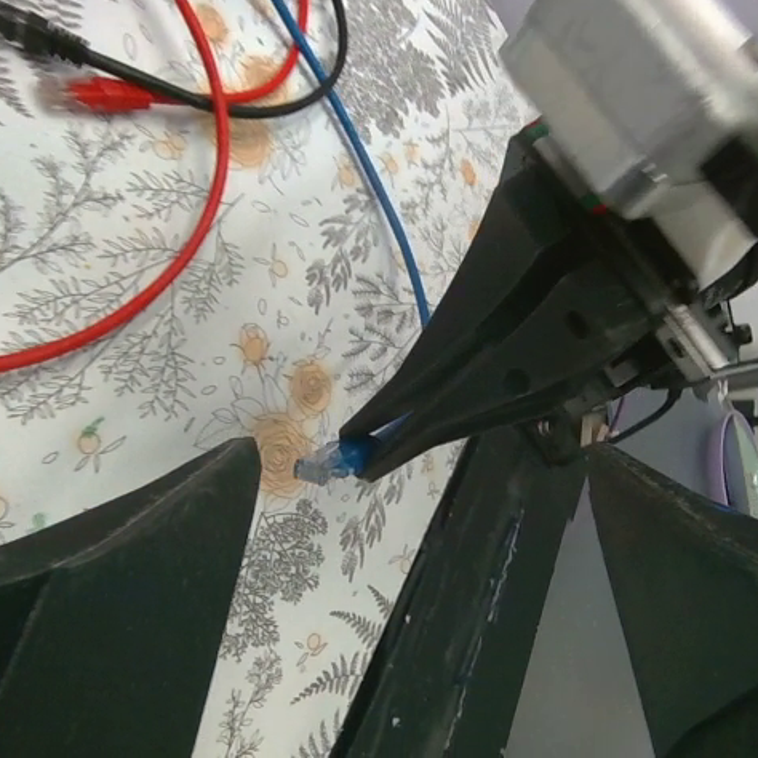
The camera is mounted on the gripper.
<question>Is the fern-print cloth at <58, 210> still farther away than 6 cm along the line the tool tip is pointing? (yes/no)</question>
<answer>Yes.</answer>
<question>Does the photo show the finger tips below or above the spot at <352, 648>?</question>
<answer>Above.</answer>
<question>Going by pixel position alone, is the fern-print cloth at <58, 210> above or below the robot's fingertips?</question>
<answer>Above.</answer>
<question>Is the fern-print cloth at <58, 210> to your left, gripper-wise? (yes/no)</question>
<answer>Yes.</answer>
